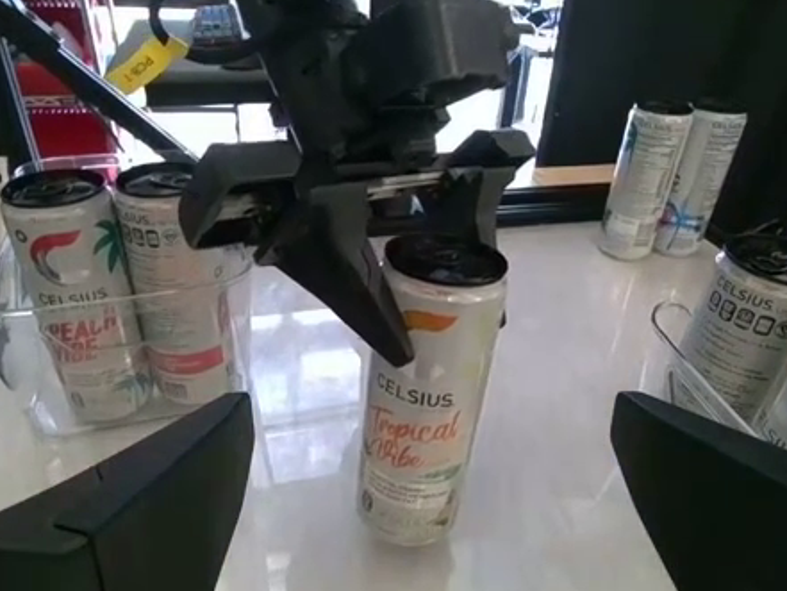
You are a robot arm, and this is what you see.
Which of the soda can at column 657, row 127 or the white can at column 777, row 281 would a wiper moving upward from the image's bottom border reach sooner?
=> The white can
With 12 o'clock as straight ahead, which is closer to the direction of the white can at column 777, row 281 for a viewer at the camera looking where it looks: 9 o'clock or 3 o'clock?
=> 3 o'clock
After the wrist spins the camera 360 degrees about its viewing axis, where does the soda can at column 657, row 127 appear, right or left?
=> Right
If you stood opposite the camera facing the lens, which side is the white can at column 777, row 281 on, left or right?
=> Left
If the soda can at column 657, row 127 were nudged toward the picture's centre line, which way would it travel, left or right?
=> Left
If the only one of the soda can at column 657, row 127 and the white can at column 777, row 281 left unmoved is the one nearest the lens, is the white can at column 777, row 281 left unmoved?
=> Yes
